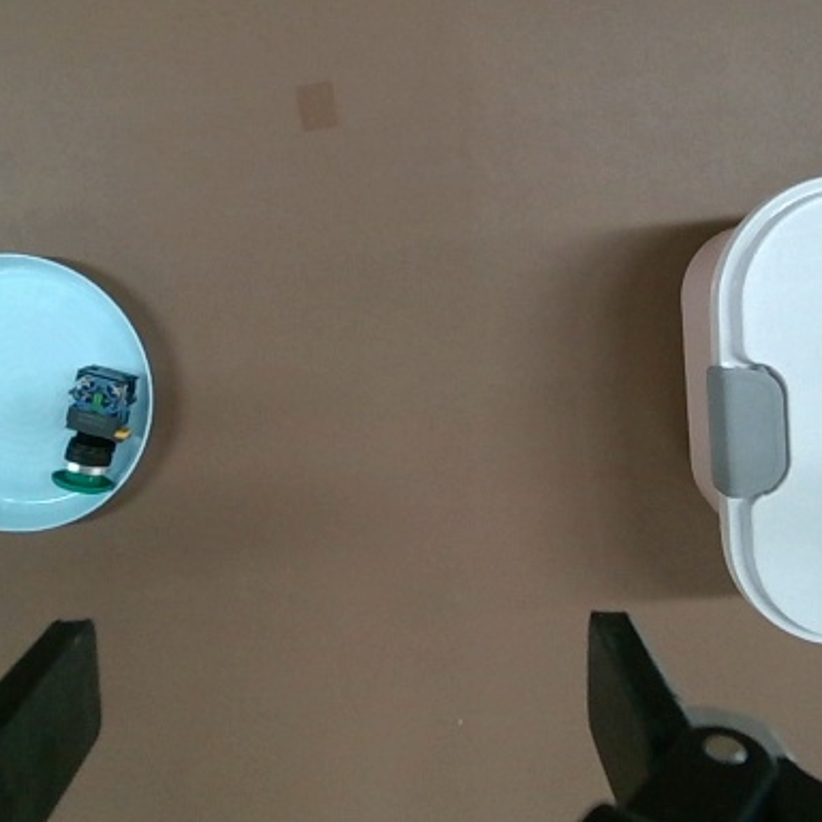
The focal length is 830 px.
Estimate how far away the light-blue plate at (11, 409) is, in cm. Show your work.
Real size ≈ 18.3 cm
Endpoints: (11, 255), (11, 529)
Size in the image = 529 − 255 = 274 px
Depth = focal length × real size ÷ size in the image = 830 × 18.3 ÷ 274 = 55.4 cm
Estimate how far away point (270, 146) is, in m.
0.54
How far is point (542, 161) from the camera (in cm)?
53.7
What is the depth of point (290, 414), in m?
0.56
